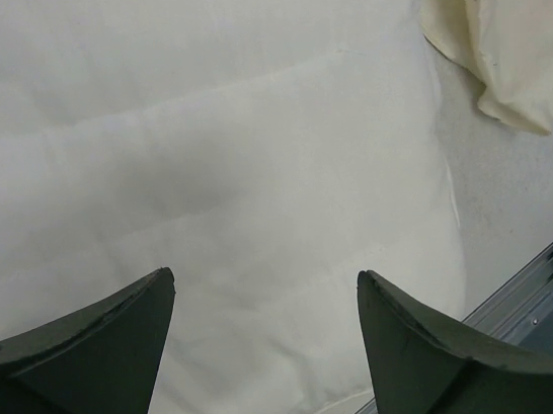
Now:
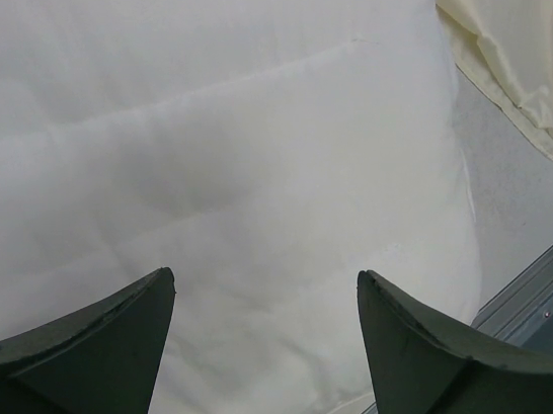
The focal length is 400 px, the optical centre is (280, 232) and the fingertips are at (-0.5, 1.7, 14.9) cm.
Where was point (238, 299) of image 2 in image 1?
[226, 298]
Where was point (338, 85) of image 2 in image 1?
[324, 93]
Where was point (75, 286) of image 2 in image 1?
[68, 283]
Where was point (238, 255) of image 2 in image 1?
[226, 255]
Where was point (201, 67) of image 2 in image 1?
[190, 74]
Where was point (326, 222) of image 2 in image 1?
[312, 224]
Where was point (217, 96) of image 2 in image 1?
[206, 102]
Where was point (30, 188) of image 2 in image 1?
[25, 187]
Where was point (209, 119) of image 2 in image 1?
[198, 124]
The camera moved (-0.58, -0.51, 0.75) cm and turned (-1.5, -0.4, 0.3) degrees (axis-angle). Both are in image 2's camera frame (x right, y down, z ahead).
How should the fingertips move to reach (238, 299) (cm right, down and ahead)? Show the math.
In image 1: (226, 298)
Lens distortion: small
With the camera's turn undone = (226, 298) rotated by (1.5, 0.4, -0.3) degrees = (229, 288)
Parallax in y = 288 - 299 = -11 px
Pixels from centre = 288 - 232 = 56 px
Depth = (focal length * move down - pixels from centre * move ahead) / parallax = (400 * (-0.51) - 56 * 0.75) / (-11) = (-204 - 42) / (-11) = -246 / (-11) = 22.4 cm
Right of the camera = (x - centre x) * depth / focal length = (238 - 280) * 22.4 / 400 = -2.4 cm
Down from the camera = (y - centre y) * depth / focal length = (299 - 232) * 22.4 / 400 = 3.8 cm
From the fingertips = (right, down, depth) - fingertips = (-2.4, 3.8, 22.4) - (-0.5, 1.7, 14.9) = (-1.9, 2.1, 7.5) cm
Between the fingers? no
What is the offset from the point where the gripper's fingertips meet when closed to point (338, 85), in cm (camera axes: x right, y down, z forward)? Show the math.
In image 1: (324, 93)
Lens distortion: small
With the camera's turn undone = (324, 93) rotated by (1.5, 0.4, -0.3) degrees = (326, 81)
Parallax in x = 326 - 338 = -12 px
Pixels from centre = 326 - 280 = 46 px
Depth = (focal length * move right - pixels from centre * move ahead) / parallax = (400 * (-0.58) - 46 * 0.75) / (-12) = (-232 - 34.5) / (-12) = -266.5 / (-12) = 22.2 cm
Right of the camera = (x - centre x) * depth / focal length = (338 - 280) * 22.2 / 400 = 3.2 cm
Down from the camera = (y - centre y) * depth / focal length = (85 - 232) * 22.2 / 400 = -8.2 cm
From the fingertips = (right, down, depth) - fingertips = (3.2, -8.2, 22.2) - (-0.5, 1.7, 14.9) = (3.7, -9.9, 7.3) cm
Between the fingers? no
